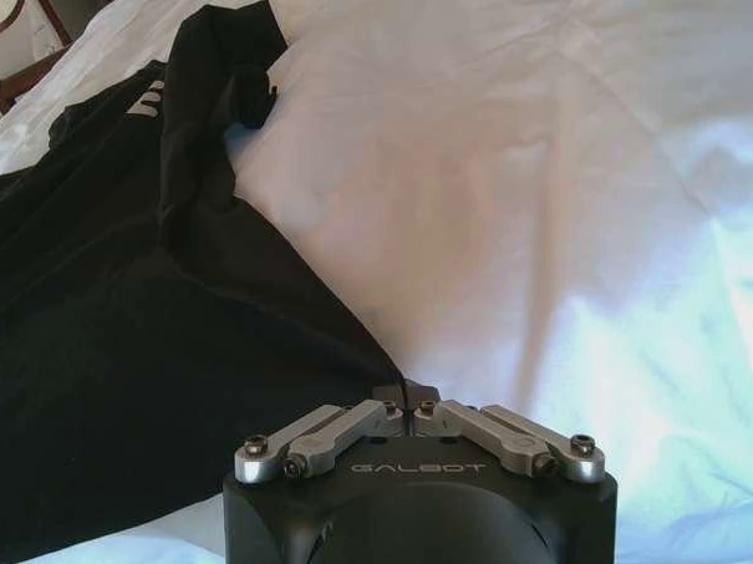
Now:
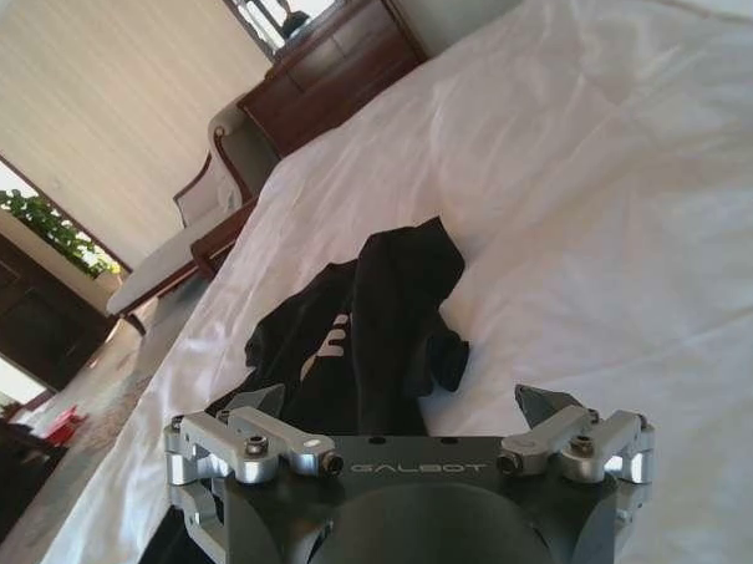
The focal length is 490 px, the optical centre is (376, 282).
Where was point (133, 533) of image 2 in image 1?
out of view
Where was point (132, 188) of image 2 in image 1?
out of view
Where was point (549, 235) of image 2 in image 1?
[364, 18]
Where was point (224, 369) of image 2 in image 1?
[22, 153]
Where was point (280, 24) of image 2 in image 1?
out of view
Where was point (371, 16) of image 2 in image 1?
out of view
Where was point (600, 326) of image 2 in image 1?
[388, 68]
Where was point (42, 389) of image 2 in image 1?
out of view
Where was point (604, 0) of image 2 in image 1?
out of view
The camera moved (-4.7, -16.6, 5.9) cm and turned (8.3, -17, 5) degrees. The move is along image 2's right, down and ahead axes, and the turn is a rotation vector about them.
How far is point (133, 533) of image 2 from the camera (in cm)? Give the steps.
In image 1: out of view, so can't triangulate
Estimated depth ~ 56.1 cm
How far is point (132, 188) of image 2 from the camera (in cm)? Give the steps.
In image 1: out of view, so can't triangulate
Estimated depth ~ 406.4 cm
